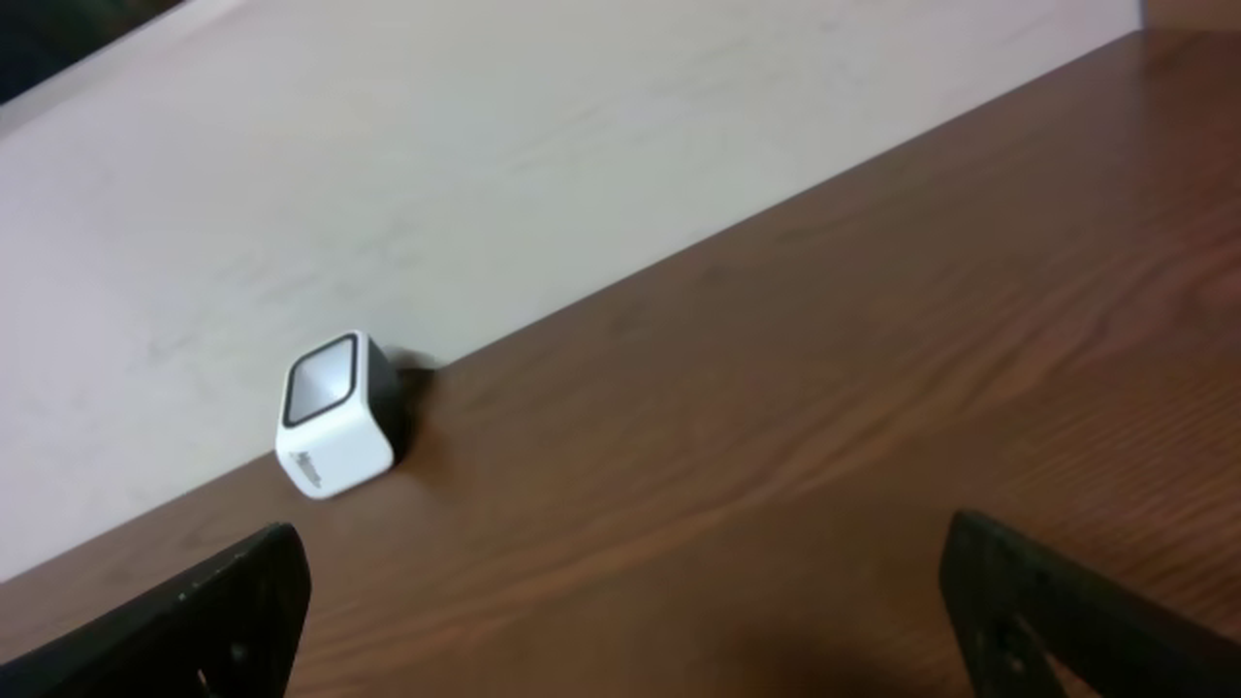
Give me the width of the scanner, please.
A. 6.5 centimetres B. 22.1 centimetres C. 3.5 centimetres D. 11.9 centimetres
Answer: D.
Report the depth value at the scanner.
A. 48.7 centimetres B. 100.2 centimetres
Answer: A.
